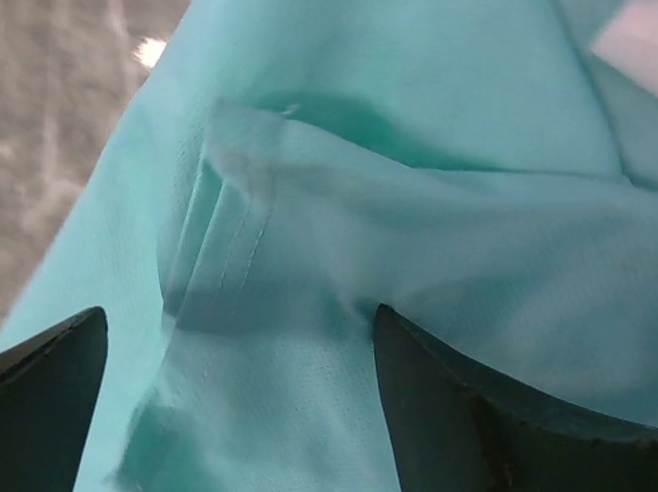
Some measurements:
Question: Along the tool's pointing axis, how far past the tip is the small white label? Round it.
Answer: Approximately 2 cm.

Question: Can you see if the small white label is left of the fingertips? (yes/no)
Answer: No.

